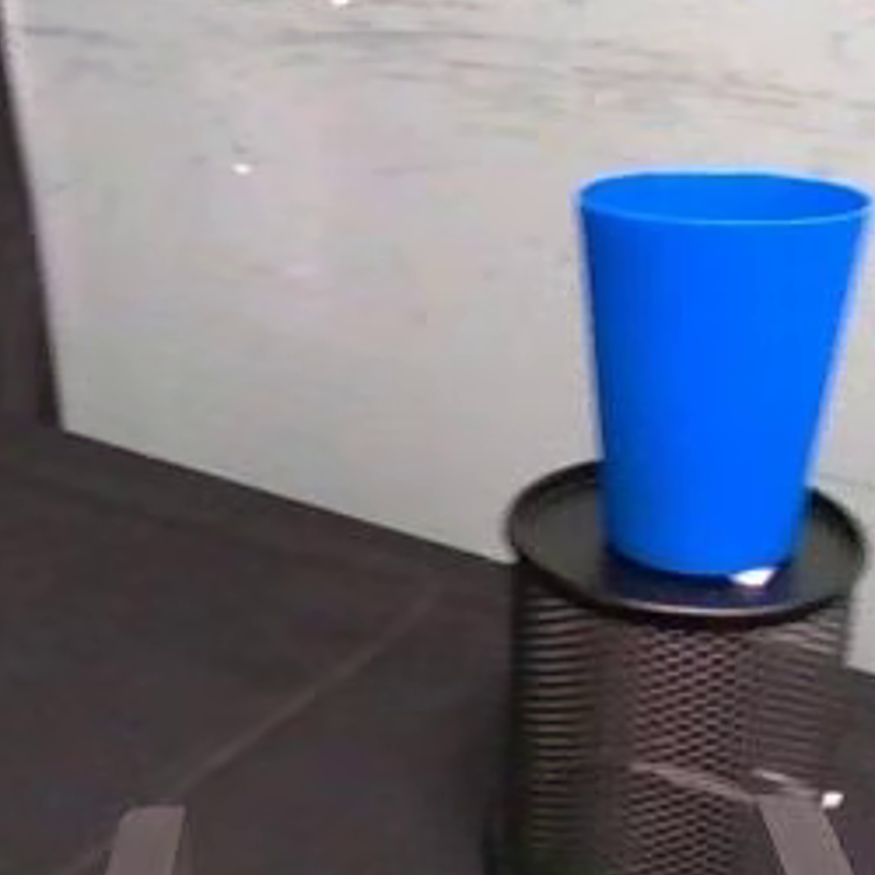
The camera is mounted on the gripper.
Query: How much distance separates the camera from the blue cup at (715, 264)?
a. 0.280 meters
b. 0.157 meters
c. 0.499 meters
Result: a
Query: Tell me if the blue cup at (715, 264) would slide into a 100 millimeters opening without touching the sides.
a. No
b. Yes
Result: b
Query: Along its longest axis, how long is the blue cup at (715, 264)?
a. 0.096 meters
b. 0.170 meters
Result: a
